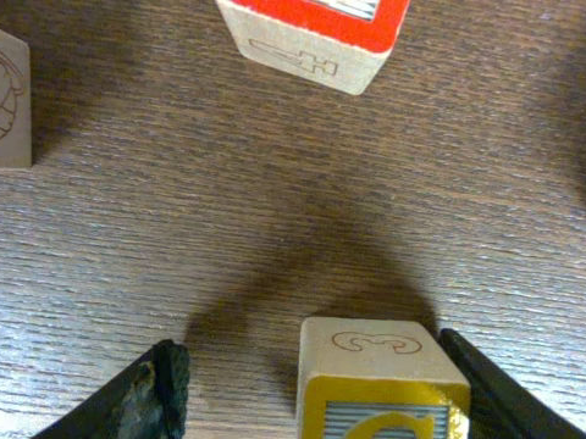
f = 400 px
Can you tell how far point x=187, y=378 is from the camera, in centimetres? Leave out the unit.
10.1
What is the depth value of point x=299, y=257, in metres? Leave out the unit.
0.100
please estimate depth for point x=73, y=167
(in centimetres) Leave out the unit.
9.9
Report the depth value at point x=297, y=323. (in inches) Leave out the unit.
4.0
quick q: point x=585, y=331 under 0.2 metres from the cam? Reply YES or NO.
YES
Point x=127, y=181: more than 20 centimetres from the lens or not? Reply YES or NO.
NO
